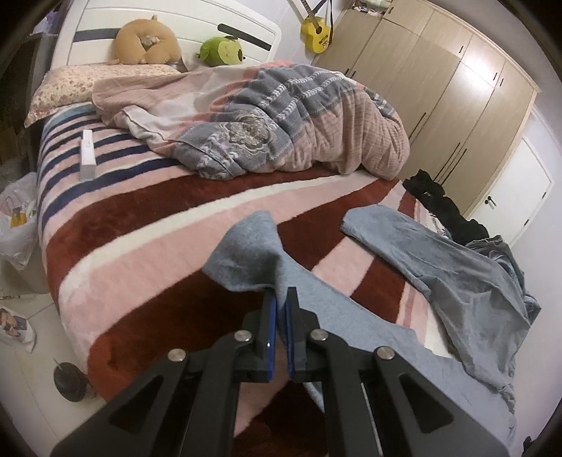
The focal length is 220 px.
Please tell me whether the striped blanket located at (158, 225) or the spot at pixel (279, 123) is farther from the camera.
The spot at pixel (279, 123)

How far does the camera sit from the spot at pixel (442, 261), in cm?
35.1 cm

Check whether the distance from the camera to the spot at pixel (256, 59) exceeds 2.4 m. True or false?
False

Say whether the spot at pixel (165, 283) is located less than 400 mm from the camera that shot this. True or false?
True

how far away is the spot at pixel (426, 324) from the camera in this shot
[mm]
273 mm

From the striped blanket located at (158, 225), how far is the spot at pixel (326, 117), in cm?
42.6 cm

